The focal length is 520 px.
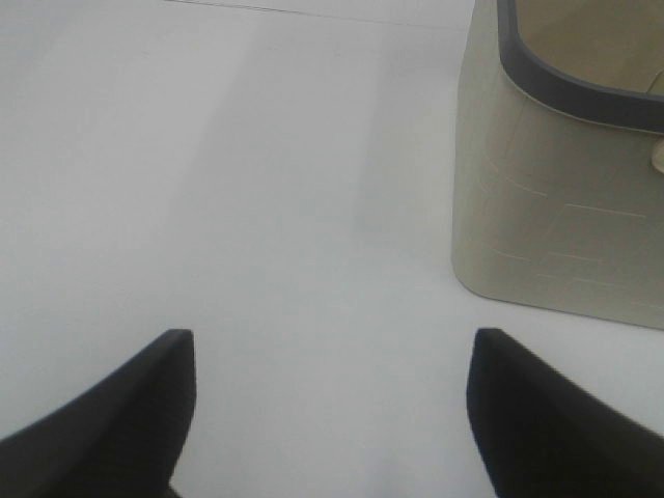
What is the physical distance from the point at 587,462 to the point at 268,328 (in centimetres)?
33.4

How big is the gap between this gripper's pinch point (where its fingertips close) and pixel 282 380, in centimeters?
26.2

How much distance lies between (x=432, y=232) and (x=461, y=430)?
0.170 metres

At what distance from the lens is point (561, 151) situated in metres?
0.297

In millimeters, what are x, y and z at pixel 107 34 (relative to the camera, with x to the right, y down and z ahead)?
(-265, -232, 619)

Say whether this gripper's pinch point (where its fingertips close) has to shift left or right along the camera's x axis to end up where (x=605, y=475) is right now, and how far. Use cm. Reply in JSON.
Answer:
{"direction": "right", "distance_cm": 3.5}

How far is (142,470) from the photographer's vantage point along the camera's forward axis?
90mm

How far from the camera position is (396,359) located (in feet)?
1.257

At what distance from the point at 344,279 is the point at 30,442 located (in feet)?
1.163

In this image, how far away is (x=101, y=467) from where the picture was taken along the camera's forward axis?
7.4 centimetres

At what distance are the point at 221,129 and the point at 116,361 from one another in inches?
10.06

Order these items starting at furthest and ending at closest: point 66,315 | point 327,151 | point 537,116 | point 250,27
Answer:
point 250,27, point 327,151, point 66,315, point 537,116

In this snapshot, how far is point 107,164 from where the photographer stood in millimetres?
490

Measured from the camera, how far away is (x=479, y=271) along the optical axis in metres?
0.399

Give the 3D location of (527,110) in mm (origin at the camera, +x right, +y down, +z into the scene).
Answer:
(110, -68, 295)

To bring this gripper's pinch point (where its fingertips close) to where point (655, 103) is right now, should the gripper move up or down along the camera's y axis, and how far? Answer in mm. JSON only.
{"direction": "up", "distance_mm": 95}

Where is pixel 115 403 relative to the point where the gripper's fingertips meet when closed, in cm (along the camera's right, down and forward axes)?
(-3.5, -0.4, -3.6)

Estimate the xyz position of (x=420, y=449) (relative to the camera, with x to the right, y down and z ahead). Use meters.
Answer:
(0.058, 0.144, 0.345)

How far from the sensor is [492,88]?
34.3 centimetres

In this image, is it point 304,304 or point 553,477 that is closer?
point 553,477

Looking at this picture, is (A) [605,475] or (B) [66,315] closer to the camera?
(A) [605,475]

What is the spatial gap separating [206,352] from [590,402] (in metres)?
0.328

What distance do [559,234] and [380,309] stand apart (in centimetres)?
14.2

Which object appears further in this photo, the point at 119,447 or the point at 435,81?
the point at 435,81

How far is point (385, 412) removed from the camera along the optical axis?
14.15 inches

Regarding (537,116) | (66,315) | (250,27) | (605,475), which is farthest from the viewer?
(250,27)

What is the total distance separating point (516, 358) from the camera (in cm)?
10.1
